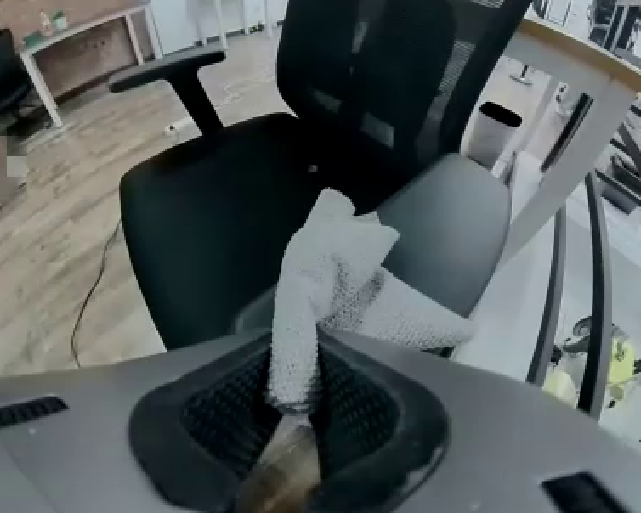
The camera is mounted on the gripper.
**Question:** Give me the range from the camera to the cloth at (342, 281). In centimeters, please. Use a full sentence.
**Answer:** Looking through the camera, the cloth at (342, 281) is about 12.1 cm away.

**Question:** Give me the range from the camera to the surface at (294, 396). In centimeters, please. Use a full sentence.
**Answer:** Looking through the camera, the surface at (294, 396) is about 9.4 cm away.

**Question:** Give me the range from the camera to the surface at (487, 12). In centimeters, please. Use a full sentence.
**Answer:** Looking through the camera, the surface at (487, 12) is about 19.5 cm away.

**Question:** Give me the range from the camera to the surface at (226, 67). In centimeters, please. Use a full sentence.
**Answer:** Looking through the camera, the surface at (226, 67) is about 188.6 cm away.

